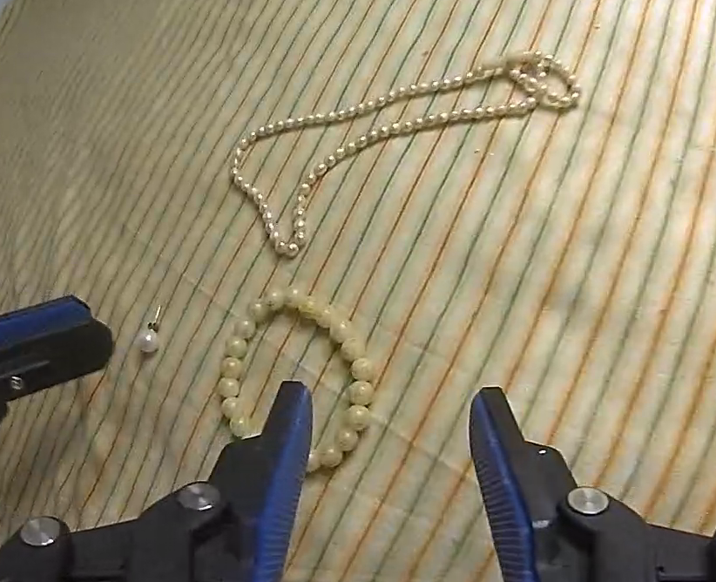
Query: Is pixel 209,538 more distant from the camera than 200 mm? Return a boolean.
Result: False
Query: Is pixel 631,219 more distant from the camera than 80 mm? Return a boolean.
Result: True
Query: Is pixel 225,391 more distant from the camera than 140 mm? Return a boolean.
Result: True
Query: Is pixel 256,372 more distant from the camera than 92 mm? Return a boolean.
Result: True
Query: Is pixel 256,299 more distant from the camera than 90 mm? Return a boolean.
Result: True
Query: Is pixel 138,430 more distant from the camera than 120 mm? Return a boolean.
Result: True
Query: Tell me the distance from the viewpoint to pixel 230,326. Use a full sentence.
Result: The distance between the camera and pixel 230,326 comes out to 193 mm.
Query: How far off is pixel 138,430 from pixel 256,299? Use a full sentence.
Result: From pixel 256,299 to pixel 138,430 it is 75 mm.
